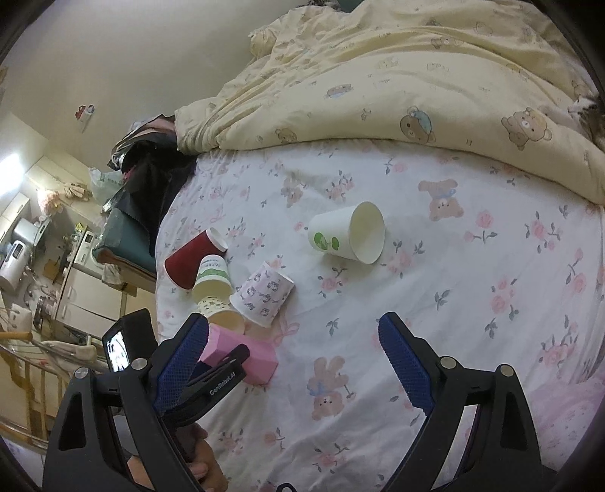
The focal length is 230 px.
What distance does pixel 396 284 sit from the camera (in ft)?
0.799

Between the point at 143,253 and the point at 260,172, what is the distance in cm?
45.4

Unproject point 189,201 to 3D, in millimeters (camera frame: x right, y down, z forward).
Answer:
(-336, -163, 692)

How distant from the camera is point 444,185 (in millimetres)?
238

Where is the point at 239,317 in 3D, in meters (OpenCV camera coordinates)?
(-0.081, 0.099, 0.335)

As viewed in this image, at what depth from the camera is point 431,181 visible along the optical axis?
0.826ft

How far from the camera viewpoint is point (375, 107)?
0.280 m

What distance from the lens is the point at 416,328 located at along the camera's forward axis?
20.6 centimetres

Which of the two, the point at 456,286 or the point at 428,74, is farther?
the point at 428,74

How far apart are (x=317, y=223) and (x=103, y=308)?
281.2 cm

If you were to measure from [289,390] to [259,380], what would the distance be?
0.043 meters

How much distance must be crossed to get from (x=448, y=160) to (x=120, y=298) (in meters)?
3.135

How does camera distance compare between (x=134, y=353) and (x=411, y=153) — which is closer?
(x=134, y=353)

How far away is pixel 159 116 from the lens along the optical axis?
3.324ft

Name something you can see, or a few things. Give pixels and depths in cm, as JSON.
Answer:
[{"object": "pink cup", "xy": [260, 361], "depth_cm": 27.2}, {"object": "yellow quilt", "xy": [416, 76], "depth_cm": 24.8}]

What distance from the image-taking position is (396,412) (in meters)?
0.173

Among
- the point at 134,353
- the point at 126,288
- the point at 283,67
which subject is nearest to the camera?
the point at 134,353

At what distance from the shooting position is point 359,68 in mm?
356
